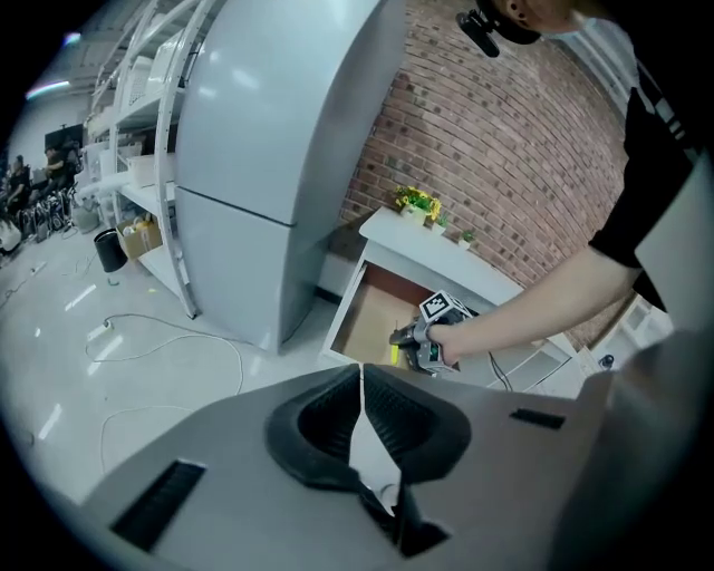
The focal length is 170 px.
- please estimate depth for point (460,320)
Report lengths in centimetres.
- 32.6cm, roughly.
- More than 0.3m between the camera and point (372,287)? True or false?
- True
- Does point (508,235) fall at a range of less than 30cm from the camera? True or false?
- False
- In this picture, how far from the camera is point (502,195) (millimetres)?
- Around 670mm.
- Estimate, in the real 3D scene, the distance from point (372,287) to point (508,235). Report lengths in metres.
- That's roughly 0.892m.
